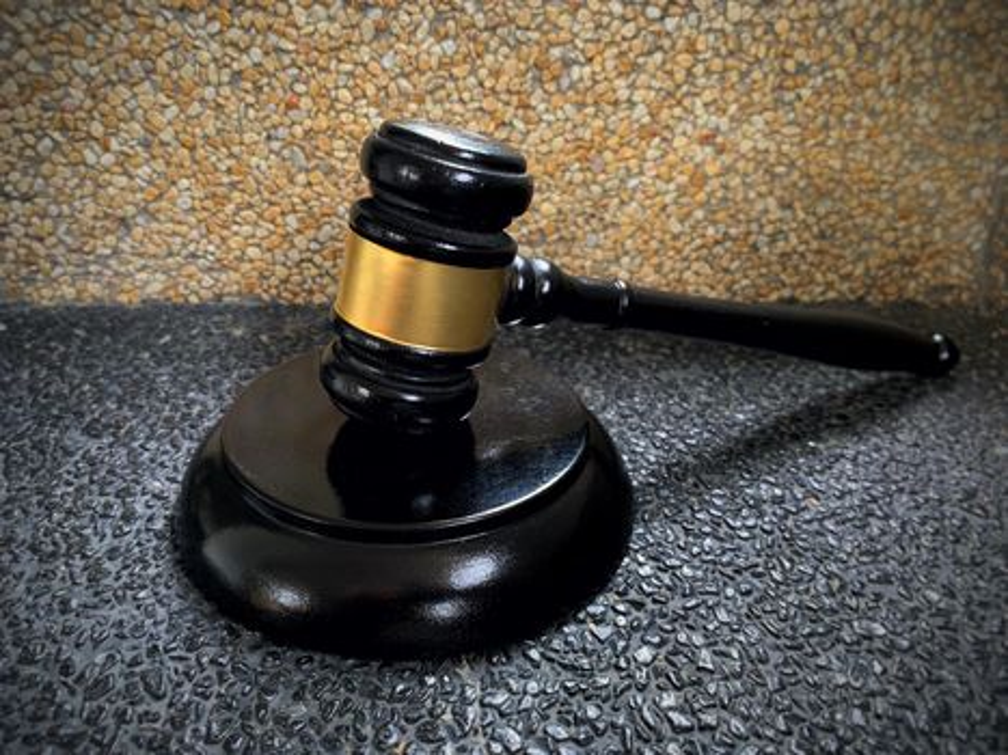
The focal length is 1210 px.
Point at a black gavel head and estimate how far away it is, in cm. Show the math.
Pixel: (424, 275)
Edge pixels: (389, 426), (456, 130)
Apparent size = √((456 - 389)² + (426 - 130)²) = 303 px
True size ≈ 7.4 cm
Depth = focal length × true size / apparent size = 1210 × 7.4 / 303 = 29.6 cm
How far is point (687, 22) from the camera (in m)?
0.433
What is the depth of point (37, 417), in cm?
37.8
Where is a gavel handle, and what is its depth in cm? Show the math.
Pixel: (724, 322)
Edge pixels: (508, 292), (957, 357)
Apparent size = √((957 - 508)² + (357 - 292)²) = 454 px
True size ≈ 14.2 cm
Depth = focal length × true size / apparent size = 1210 × 14.2 / 454 = 37.8 cm
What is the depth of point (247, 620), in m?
0.291
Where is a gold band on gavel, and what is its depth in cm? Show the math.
Pixel: (417, 298)
Edge pixels: (339, 279), (495, 318)
Apparent size = √((495 - 339)² + (318 - 279)²) = 161 px
True size ≈ 3.9 cm
Depth = focal length × true size / apparent size = 1210 × 3.9 / 161 = 29.3 cm
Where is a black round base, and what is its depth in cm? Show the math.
Pixel: (402, 514)
Edge pixels: (178, 523), (627, 510)
Apparent size = √((627 - 178)² + (523 - 510)²) = 449 px
True size ≈ 11.2 cm
Depth = focal length × true size / apparent size = 1210 × 11.2 / 449 = 30.2 cm
